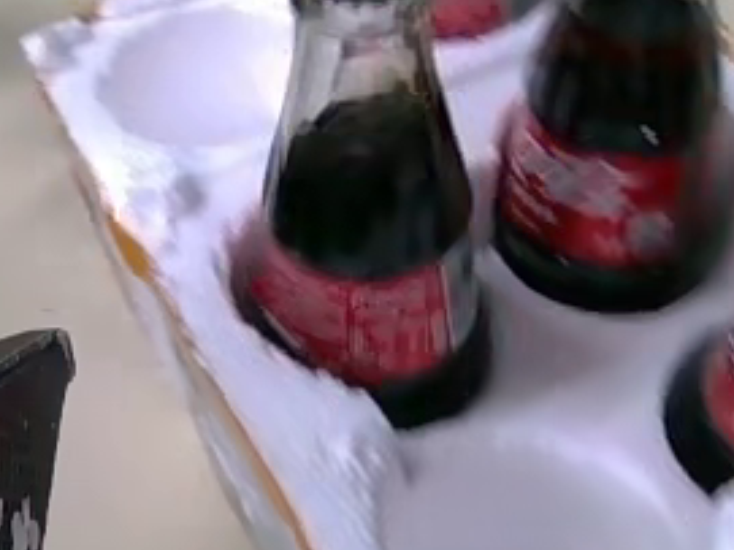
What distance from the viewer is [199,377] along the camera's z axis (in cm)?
26.3

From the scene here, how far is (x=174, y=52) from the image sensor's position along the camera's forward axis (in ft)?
1.087

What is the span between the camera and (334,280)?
0.775ft

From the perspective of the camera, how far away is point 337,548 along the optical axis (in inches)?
8.49

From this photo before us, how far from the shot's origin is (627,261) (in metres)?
0.277

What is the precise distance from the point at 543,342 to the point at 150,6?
0.525 ft

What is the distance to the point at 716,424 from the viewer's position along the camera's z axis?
24.7cm

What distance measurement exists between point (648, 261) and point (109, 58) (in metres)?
0.168

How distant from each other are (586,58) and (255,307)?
0.097 meters

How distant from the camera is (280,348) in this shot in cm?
25.2

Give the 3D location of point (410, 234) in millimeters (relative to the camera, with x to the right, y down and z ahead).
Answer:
(9, -9, 233)

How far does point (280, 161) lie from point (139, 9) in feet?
0.404

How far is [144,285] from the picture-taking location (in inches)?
10.96

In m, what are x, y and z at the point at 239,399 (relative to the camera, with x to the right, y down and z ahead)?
(-0.029, 0.028, 0.242)

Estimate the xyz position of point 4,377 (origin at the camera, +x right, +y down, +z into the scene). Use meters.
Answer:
(-0.028, 0.008, 0.082)

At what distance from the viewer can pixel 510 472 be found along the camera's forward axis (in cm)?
25.8

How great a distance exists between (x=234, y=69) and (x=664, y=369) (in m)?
0.157

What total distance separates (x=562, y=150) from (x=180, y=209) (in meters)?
0.099
